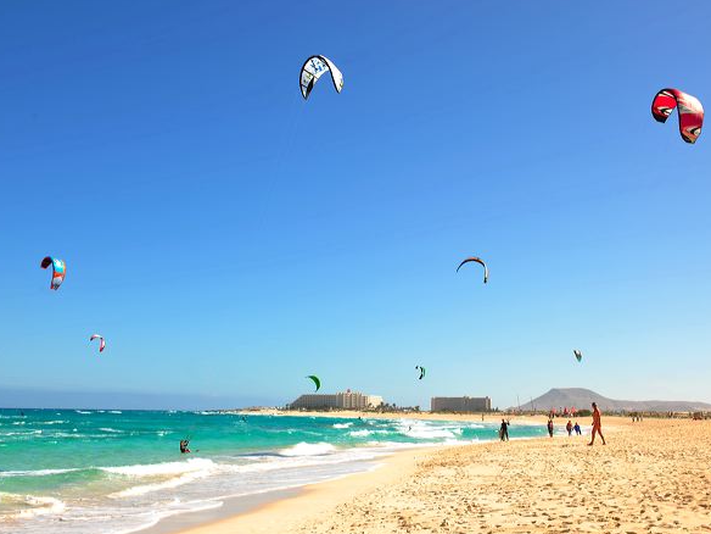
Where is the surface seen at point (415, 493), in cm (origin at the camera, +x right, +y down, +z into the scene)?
(121, 455, 1201)

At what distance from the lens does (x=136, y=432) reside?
5110 cm

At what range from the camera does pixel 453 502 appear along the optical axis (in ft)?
33.0

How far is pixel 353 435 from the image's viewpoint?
1915 inches

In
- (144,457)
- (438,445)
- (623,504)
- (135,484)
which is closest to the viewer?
(623,504)

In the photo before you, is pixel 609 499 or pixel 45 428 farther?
pixel 45 428

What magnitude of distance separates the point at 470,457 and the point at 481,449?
6034 millimetres

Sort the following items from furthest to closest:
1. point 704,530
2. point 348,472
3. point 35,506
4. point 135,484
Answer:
1. point 348,472
2. point 135,484
3. point 35,506
4. point 704,530

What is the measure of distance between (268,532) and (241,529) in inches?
24.9

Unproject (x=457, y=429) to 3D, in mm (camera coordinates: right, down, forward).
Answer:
(10860, 17357, 63633)

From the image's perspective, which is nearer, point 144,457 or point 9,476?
point 9,476

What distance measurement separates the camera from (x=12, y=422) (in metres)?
71.1

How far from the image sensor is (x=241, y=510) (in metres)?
12.1

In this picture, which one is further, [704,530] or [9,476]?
[9,476]

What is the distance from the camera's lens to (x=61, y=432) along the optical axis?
48.0 meters

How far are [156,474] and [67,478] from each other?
8.69ft

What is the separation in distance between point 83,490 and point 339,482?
6.64m

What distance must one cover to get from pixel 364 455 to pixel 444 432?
30449mm

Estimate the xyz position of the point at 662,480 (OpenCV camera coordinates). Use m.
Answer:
(5.43, 3.77, 10.55)

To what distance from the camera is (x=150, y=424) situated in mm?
72726

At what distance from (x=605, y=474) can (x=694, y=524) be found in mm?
5687

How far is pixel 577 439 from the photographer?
28175 millimetres

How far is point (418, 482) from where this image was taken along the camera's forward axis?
46.9 feet
